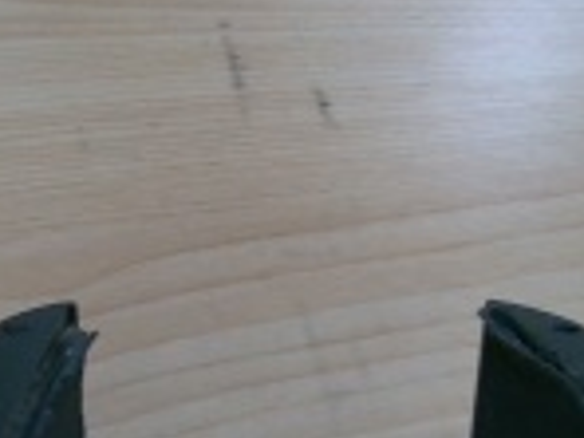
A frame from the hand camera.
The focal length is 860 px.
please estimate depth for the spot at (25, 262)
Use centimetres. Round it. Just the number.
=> 19
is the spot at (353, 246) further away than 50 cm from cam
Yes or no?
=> no
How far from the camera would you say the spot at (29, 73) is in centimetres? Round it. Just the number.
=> 23
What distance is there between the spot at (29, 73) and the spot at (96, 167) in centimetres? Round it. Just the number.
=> 4
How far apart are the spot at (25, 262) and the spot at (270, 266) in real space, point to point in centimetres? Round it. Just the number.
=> 5
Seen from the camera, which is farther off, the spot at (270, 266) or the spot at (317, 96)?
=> spot at (317, 96)
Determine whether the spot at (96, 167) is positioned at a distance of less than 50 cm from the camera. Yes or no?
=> yes
